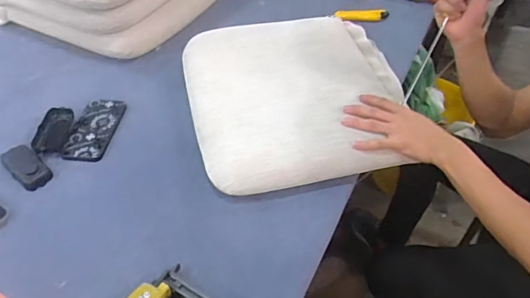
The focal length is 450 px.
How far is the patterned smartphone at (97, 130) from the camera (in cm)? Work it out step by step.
Opposite edges: (109, 100), (78, 161)
Real size parallel to the image plane ~ 13.4 cm
Size in pixels = sqrt((109 - 78)**2 + (161 - 100)**2) = 68 px
Distance from the camera = focal length * real size / size in pixels = 450 * 13.4 / 68 = 88.7 cm
